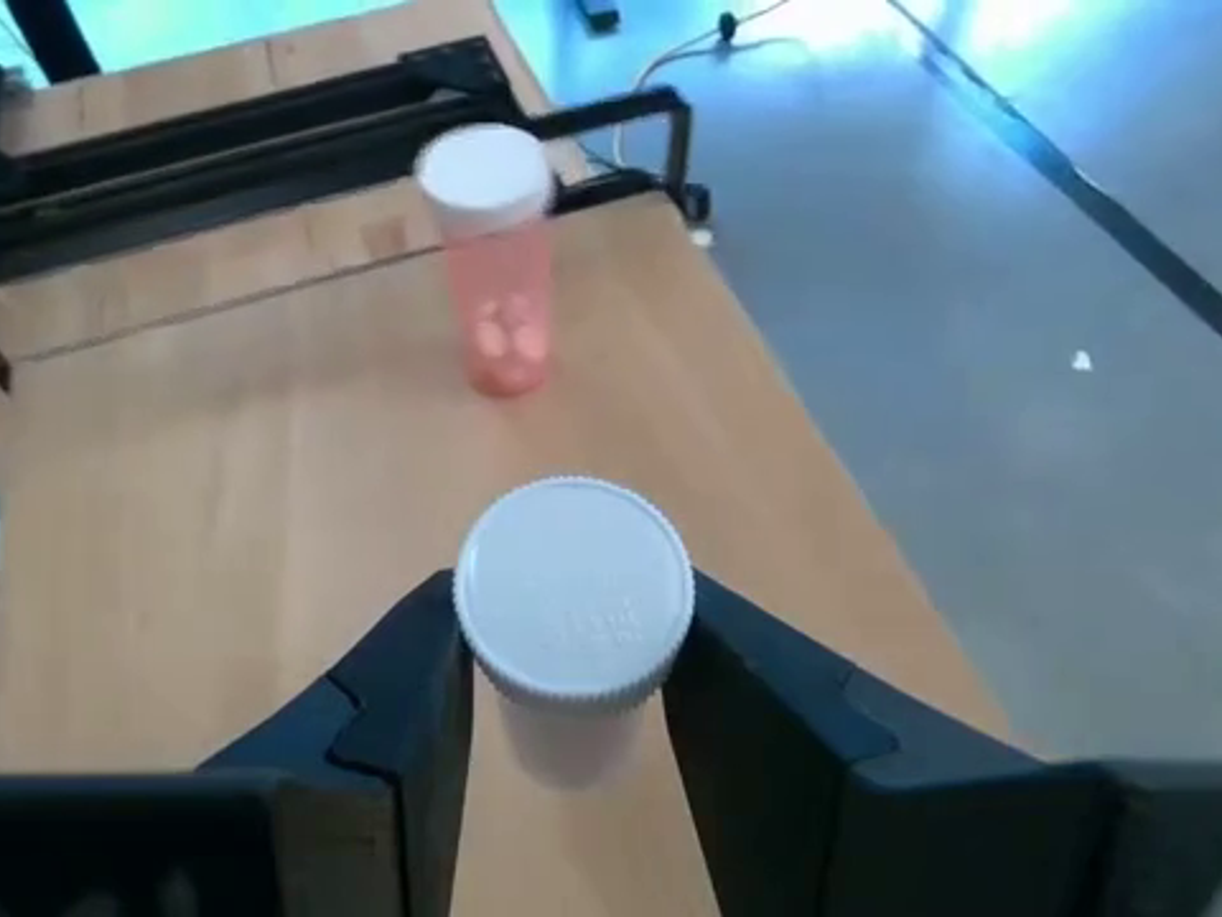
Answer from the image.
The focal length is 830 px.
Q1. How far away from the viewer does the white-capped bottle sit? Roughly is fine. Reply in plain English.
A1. Roughly 0.09 meters from the viewpoint.

